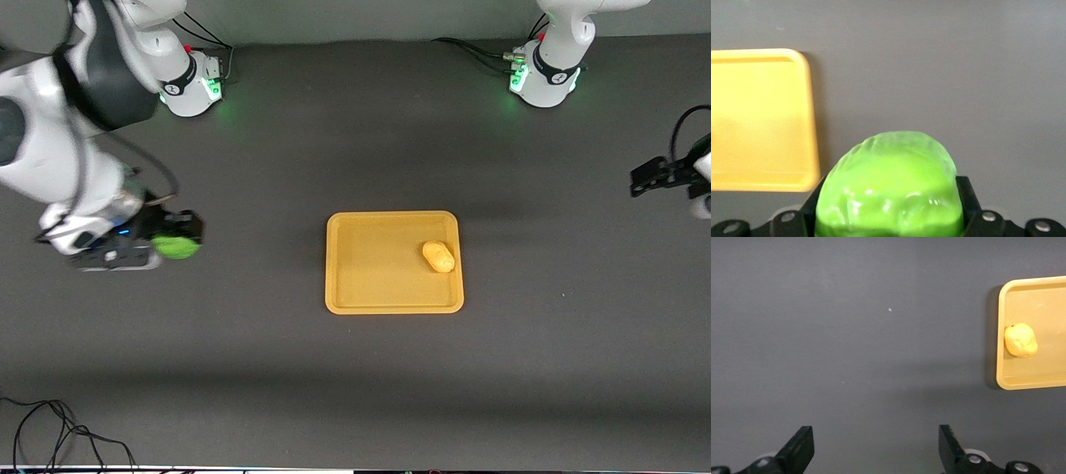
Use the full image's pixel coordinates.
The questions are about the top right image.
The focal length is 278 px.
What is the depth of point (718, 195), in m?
0.55
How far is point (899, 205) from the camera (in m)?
0.12
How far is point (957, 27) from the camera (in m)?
0.46
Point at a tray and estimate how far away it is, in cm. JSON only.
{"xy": [785, 137], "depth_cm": 52.0}
